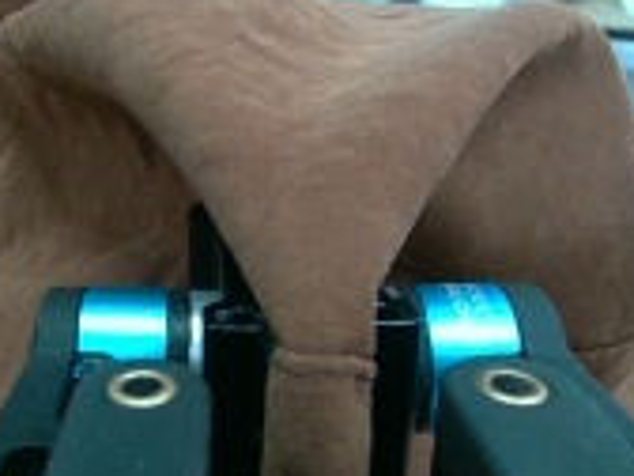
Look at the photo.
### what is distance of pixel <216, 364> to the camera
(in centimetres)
Its depth is about 8.7 centimetres.

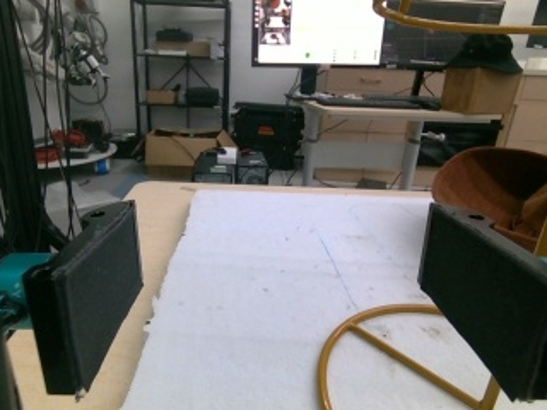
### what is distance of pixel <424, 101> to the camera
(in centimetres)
Its depth is about 176.7 centimetres.

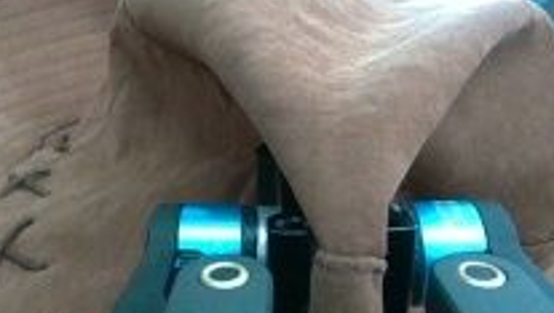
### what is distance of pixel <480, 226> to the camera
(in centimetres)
Its depth is about 8.9 centimetres.

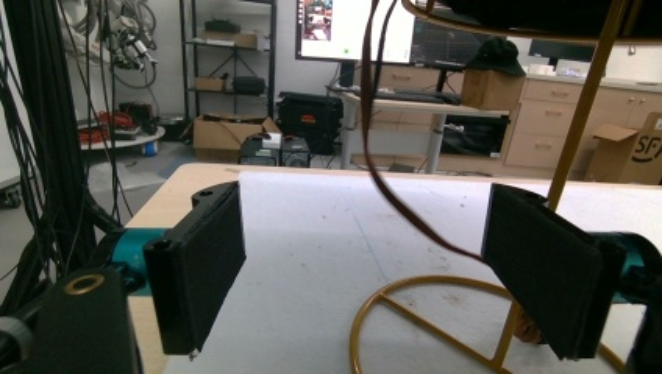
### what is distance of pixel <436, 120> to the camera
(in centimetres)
Its depth is about 214.2 centimetres.

